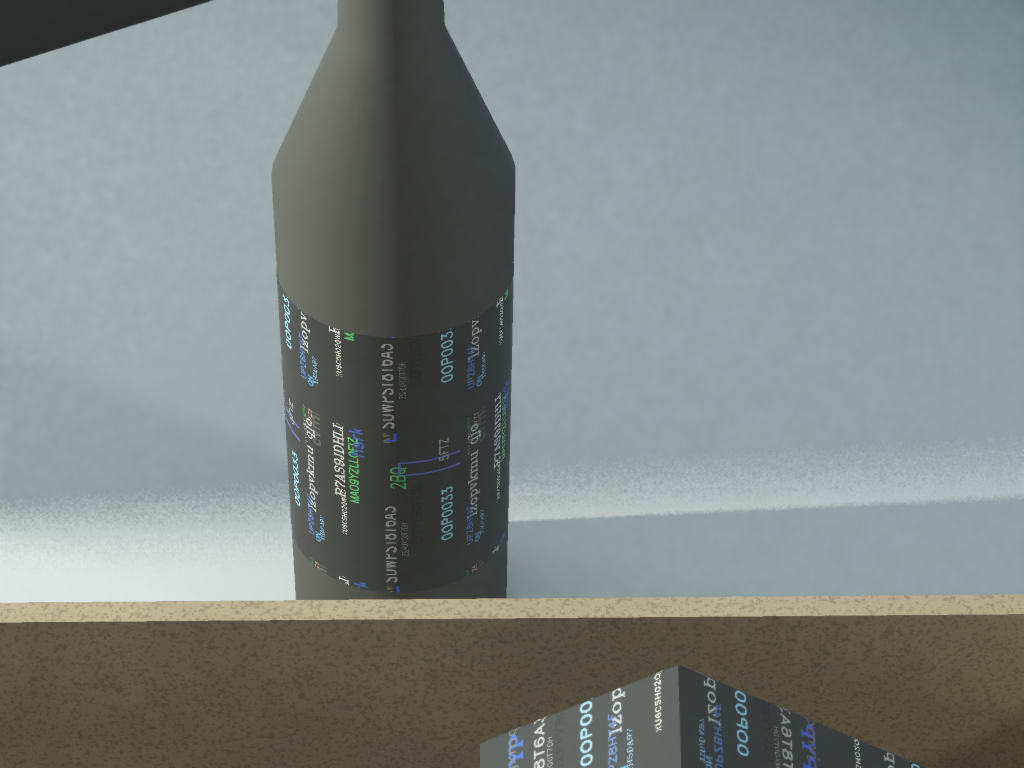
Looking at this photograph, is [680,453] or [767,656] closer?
[767,656]

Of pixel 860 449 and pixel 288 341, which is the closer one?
pixel 288 341

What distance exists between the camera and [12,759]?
2.091 feet

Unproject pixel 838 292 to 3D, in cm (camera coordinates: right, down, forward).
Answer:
(13.8, -3.9, 100.0)

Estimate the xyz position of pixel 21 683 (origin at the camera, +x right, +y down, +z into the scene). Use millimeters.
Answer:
(-128, 78, 619)

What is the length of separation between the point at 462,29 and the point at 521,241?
178 mm

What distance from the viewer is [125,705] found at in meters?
0.625

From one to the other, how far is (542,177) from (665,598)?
1.550 feet

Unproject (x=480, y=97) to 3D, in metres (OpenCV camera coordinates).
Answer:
(-0.010, -0.087, 0.722)

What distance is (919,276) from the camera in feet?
3.314

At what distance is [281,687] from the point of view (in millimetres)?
623

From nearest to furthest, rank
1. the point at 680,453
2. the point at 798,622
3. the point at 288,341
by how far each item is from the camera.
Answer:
the point at 798,622 → the point at 288,341 → the point at 680,453

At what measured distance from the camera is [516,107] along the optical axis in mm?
1107

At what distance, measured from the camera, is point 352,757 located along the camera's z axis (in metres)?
0.641

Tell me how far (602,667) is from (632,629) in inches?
0.62

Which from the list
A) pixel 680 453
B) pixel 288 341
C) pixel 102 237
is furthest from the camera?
pixel 102 237

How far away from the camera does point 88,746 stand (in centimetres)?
63.5

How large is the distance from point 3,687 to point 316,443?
176 mm

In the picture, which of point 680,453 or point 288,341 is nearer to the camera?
point 288,341

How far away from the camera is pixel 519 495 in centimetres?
89.8

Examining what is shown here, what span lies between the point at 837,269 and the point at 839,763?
1.685ft

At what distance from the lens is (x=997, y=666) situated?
2.051ft

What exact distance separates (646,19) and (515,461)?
0.339m
